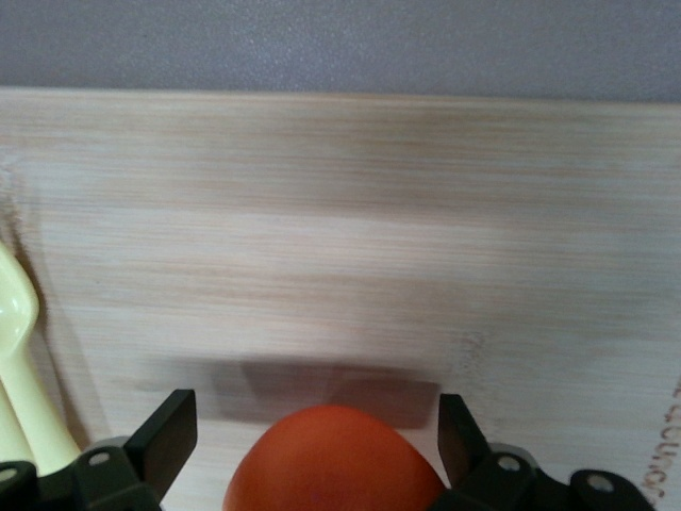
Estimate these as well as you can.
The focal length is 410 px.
the on-screen vertical direction for getting the orange at 327,458 to the wooden cutting board at 272,254 is up
In the image, the sideways direction away from the wooden cutting board at 272,254 for the gripper is right.
